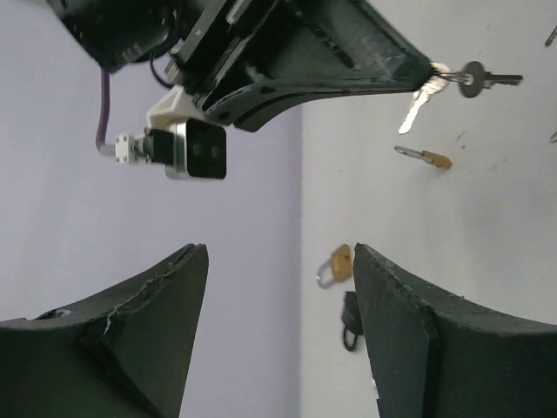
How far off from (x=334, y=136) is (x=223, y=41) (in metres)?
0.571

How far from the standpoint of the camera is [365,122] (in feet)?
2.027

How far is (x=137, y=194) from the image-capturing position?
29.44 inches

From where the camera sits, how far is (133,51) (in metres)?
0.225

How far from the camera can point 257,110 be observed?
0.205 metres

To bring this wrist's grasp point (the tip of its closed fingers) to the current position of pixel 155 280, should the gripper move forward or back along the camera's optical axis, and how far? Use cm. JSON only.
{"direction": "back", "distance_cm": 5.0}

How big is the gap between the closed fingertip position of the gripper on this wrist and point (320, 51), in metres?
0.103

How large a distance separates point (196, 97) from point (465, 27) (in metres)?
0.399

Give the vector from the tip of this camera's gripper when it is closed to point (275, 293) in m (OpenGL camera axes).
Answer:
(-0.008, -0.165, -0.626)

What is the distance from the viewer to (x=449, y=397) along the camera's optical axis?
0.066 m

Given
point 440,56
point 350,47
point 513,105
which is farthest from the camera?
point 440,56

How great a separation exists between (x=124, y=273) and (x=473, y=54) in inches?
27.00

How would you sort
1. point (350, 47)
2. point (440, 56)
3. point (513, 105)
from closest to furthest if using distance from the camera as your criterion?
point (350, 47)
point (513, 105)
point (440, 56)

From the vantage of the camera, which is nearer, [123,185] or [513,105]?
[513,105]

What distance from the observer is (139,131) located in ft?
2.632

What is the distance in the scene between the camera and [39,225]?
2.170ft

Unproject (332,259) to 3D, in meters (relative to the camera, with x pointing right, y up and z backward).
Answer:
(0.097, -0.086, -0.622)

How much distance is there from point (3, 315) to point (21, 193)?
0.766 feet

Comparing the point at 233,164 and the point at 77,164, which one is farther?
the point at 233,164

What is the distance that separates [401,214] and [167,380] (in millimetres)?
436

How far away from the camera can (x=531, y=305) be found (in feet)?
0.980

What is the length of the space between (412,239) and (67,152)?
708 mm

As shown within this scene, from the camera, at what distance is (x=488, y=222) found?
351 millimetres

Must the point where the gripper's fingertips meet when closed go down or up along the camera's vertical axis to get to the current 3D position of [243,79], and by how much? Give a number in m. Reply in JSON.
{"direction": "up", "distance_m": 0.092}

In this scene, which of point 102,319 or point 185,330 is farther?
point 185,330

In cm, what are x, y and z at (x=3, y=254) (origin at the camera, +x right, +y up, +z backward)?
(-50.9, -7.8, -62.4)

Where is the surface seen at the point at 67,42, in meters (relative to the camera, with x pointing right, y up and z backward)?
(-0.514, 0.413, -0.819)
